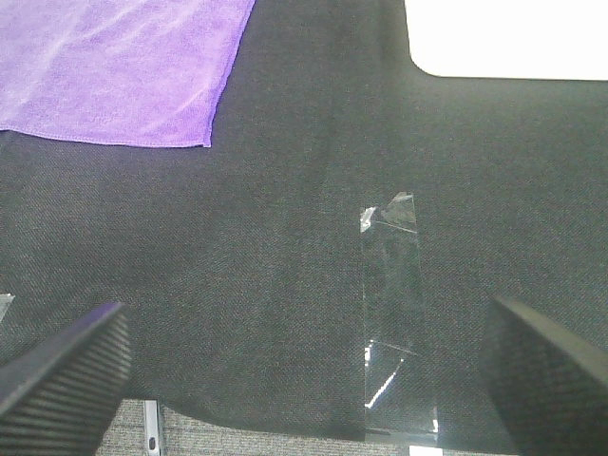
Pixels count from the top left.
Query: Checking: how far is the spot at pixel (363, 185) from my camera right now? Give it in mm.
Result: 389 mm
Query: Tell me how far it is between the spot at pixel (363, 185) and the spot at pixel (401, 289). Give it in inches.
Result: 3.7 in
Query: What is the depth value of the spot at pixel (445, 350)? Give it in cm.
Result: 31.8 cm
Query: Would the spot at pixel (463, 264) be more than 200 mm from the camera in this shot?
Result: yes
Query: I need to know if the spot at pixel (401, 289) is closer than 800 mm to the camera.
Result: yes
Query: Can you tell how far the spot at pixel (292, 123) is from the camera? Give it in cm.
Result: 42.7 cm
